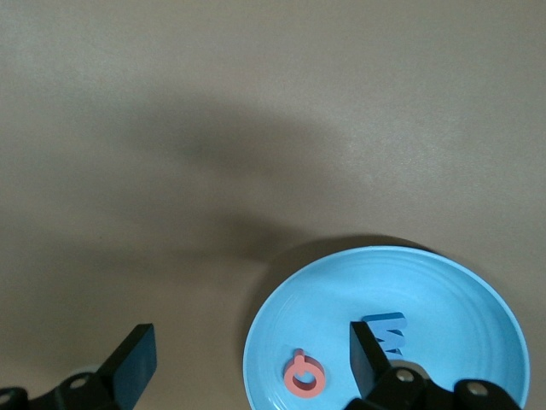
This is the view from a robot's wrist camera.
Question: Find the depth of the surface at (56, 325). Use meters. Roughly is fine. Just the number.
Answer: 0.28

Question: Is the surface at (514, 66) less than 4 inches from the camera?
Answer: No

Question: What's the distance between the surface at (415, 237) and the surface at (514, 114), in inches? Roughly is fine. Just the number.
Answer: 4

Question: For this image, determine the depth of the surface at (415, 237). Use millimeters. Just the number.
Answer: 236

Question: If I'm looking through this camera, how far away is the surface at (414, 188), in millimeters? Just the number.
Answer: 230

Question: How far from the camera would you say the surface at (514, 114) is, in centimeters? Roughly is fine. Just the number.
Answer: 21

